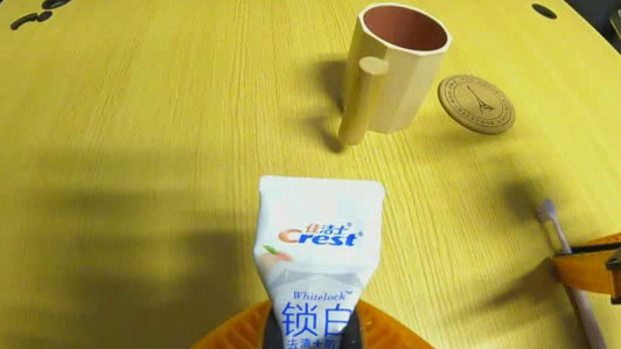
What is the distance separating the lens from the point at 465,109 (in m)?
0.360

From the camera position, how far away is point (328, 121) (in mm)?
331

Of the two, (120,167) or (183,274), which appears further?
(120,167)

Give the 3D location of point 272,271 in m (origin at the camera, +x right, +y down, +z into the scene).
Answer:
(-0.014, 0.041, 0.135)

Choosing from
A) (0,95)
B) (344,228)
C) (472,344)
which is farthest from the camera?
(0,95)

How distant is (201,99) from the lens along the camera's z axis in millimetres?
327

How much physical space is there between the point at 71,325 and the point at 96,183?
0.130 meters

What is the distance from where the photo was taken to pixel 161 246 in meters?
0.250

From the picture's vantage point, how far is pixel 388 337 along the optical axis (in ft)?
0.367

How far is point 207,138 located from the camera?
0.306 meters

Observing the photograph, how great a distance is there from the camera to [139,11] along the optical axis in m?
0.396

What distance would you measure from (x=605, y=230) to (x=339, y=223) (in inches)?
13.12

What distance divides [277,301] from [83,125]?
0.907 feet

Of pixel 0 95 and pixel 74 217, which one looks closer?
pixel 74 217

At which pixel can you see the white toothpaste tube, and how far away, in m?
(316,263), 0.134 m

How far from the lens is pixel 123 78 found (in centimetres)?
33.1

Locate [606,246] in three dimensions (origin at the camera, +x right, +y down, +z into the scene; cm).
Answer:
(23.4, 7.2, 22.4)

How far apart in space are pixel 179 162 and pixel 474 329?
0.274 metres
